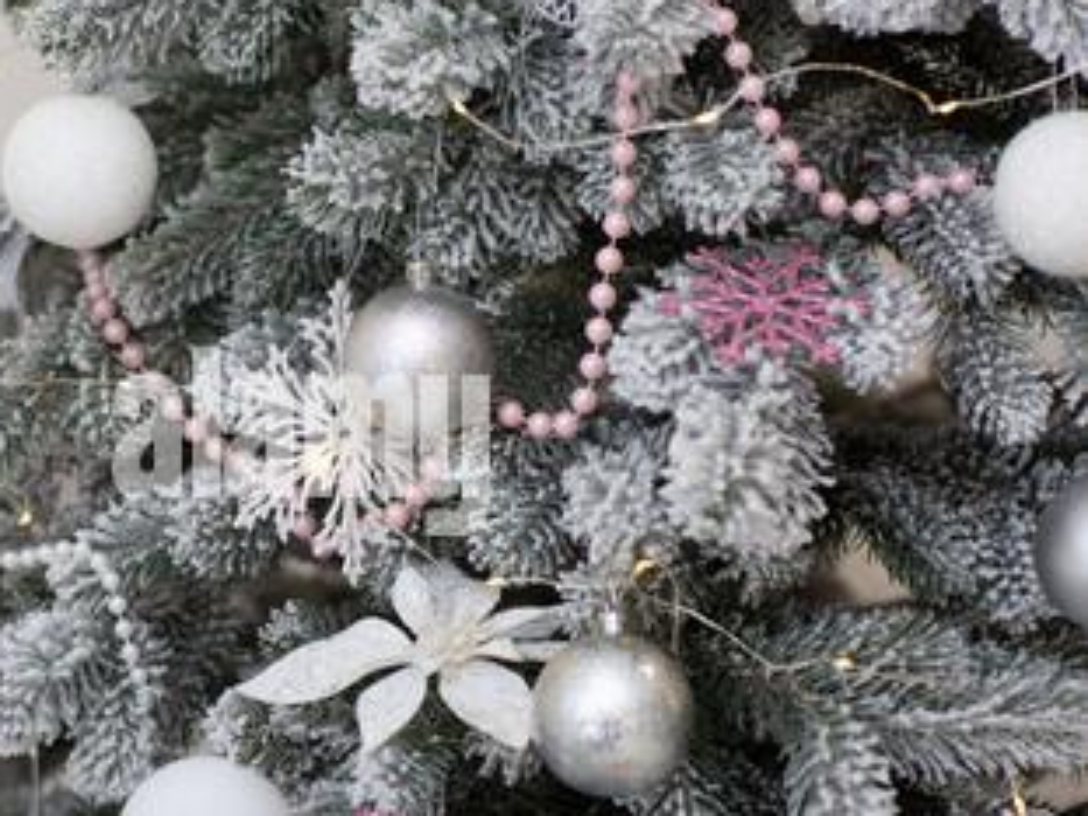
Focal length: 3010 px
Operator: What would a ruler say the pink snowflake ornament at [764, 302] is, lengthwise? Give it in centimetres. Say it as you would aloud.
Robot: Eight centimetres.
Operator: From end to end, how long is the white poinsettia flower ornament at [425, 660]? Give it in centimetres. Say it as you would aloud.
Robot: Fourteen centimetres.
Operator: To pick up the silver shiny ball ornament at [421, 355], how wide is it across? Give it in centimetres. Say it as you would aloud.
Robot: Six centimetres.
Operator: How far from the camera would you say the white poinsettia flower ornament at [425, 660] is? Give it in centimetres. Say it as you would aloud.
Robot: One hundred thirty-one centimetres.
